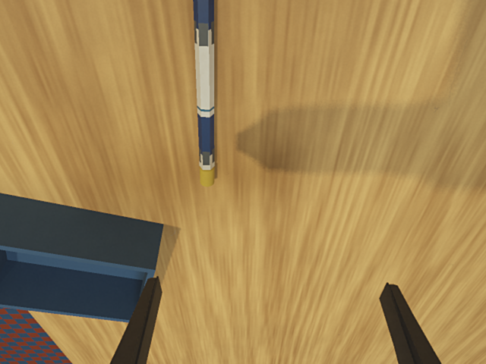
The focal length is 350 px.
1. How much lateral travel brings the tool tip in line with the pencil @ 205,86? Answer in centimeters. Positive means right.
-3.0
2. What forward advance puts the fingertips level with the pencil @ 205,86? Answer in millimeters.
84
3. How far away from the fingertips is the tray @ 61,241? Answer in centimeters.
14.7
